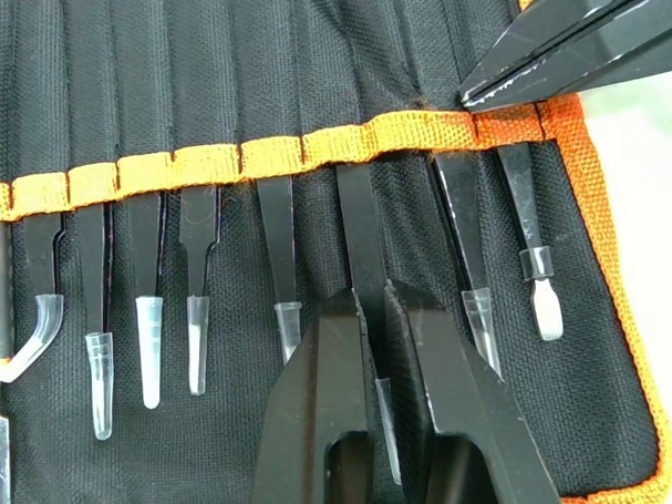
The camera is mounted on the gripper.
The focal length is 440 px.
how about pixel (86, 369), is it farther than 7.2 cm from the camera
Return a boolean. True
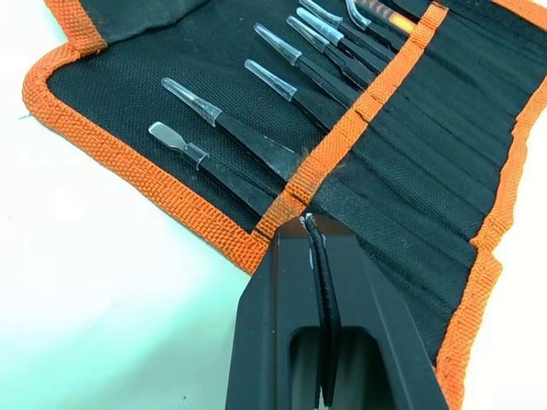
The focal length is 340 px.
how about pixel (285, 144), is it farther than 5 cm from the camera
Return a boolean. True
